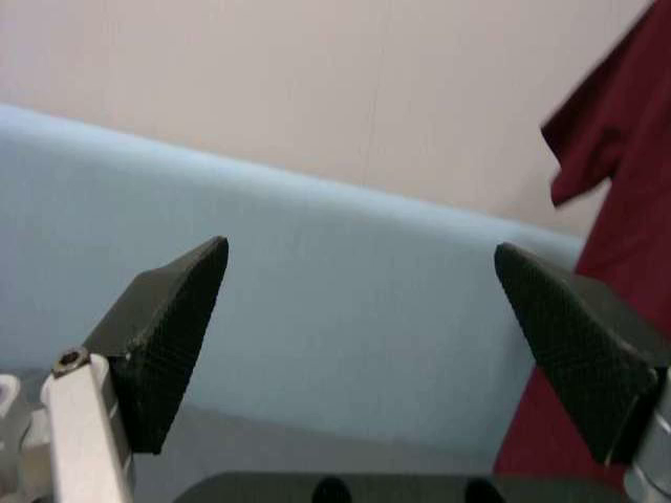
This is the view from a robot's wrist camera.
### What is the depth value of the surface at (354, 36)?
68.5 cm

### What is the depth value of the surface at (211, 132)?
70.7 cm

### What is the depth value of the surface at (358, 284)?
68.0 cm

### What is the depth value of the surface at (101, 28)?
65.0 cm

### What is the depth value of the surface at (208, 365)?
68.4 cm

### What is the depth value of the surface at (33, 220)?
60.7 cm

